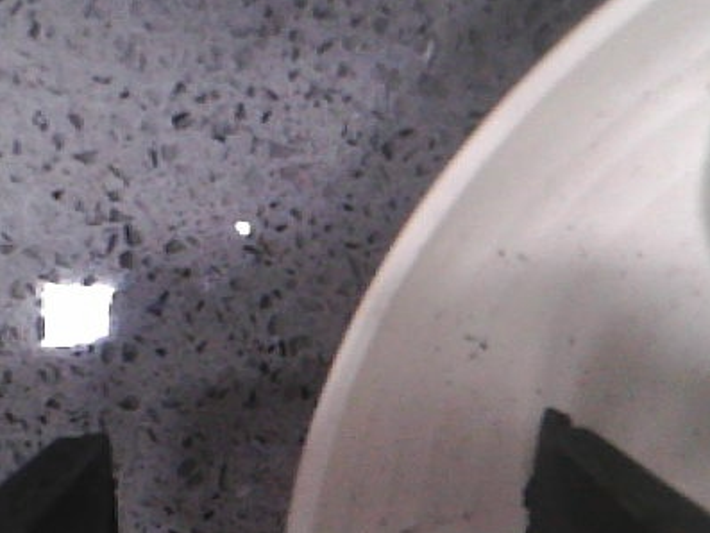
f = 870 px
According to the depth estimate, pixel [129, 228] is 0.126 metres from the camera.
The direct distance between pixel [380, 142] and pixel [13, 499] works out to 0.067 metres.
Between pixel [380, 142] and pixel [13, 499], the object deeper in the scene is pixel [380, 142].
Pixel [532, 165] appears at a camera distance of 0.120 metres.
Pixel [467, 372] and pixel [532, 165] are 0.032 metres apart.
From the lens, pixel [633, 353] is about 0.130 metres away.
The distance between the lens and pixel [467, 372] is 0.129 metres.
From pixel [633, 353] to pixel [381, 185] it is 0.044 metres.
